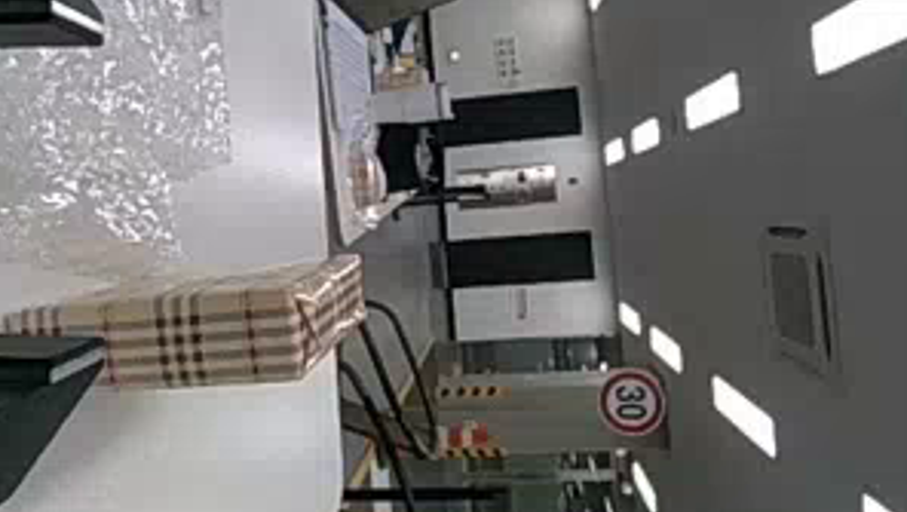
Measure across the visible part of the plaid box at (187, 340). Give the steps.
Actual size ≈ 3.3 cm
Endpoints: (180, 283), (194, 384)
Apparent size = √((194 - 180)² + (384 - 283)²) = 102 px
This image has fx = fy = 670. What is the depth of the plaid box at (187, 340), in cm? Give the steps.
Distance from the camera = focal length · actual size / apparent size = 670 · 3.3 / 102 = 21.7 cm
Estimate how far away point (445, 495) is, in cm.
201.9
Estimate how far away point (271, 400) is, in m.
0.48
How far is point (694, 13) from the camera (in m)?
5.51
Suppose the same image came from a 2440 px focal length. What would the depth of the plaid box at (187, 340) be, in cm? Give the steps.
Distance from the camera = focal length · actual size / apparent size = 2440 · 3.3 / 102 = 78.9 cm
